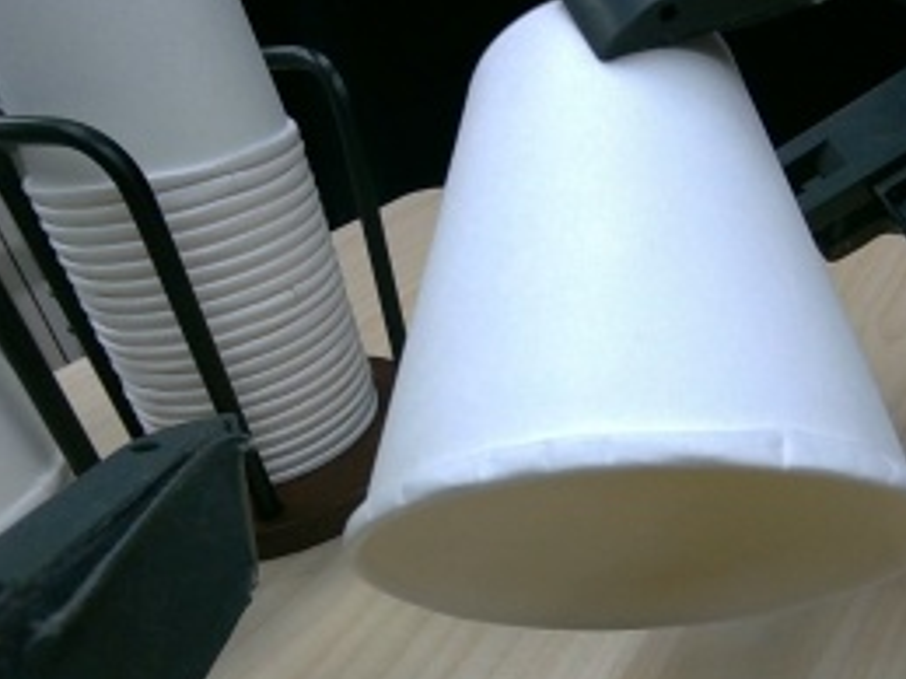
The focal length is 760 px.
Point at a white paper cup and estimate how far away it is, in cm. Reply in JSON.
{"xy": [589, 295], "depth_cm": 7.8}
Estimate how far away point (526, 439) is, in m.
0.07
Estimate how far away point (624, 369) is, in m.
0.07
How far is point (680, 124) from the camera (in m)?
0.10
